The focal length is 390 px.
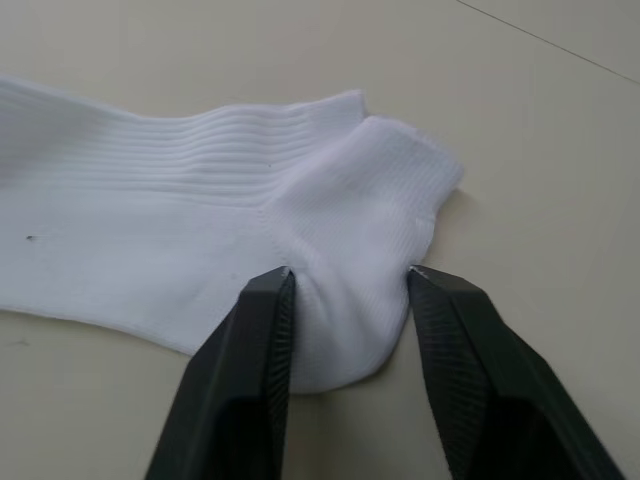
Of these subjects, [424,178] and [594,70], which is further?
[594,70]

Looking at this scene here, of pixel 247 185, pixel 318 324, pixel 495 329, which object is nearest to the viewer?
pixel 495 329

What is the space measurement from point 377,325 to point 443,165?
49 millimetres

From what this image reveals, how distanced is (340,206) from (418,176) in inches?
0.91

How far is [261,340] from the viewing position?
6.5cm

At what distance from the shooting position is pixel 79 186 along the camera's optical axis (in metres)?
0.117

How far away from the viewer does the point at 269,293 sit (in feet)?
0.243

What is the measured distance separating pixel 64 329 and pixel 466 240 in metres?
0.110

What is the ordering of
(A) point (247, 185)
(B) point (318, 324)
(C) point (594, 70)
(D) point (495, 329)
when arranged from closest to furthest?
(D) point (495, 329) < (B) point (318, 324) < (A) point (247, 185) < (C) point (594, 70)

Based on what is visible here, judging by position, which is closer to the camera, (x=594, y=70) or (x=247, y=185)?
(x=247, y=185)

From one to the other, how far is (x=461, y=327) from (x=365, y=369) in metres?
0.031

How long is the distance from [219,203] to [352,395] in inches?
2.51

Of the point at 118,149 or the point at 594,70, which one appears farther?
the point at 594,70

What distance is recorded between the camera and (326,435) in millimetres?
88

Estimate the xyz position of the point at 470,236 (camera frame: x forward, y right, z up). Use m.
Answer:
(0.110, 0.042, 0.001)

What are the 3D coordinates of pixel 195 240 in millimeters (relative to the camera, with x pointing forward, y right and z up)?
(108, -35, 0)

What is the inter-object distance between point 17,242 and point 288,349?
0.088m

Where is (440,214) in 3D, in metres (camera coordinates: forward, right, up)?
(0.115, 0.035, 0.007)

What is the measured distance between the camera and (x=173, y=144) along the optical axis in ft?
0.413

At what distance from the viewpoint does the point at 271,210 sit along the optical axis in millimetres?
110

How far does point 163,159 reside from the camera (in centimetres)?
12.2

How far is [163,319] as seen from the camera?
96 mm

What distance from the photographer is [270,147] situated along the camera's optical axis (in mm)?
121
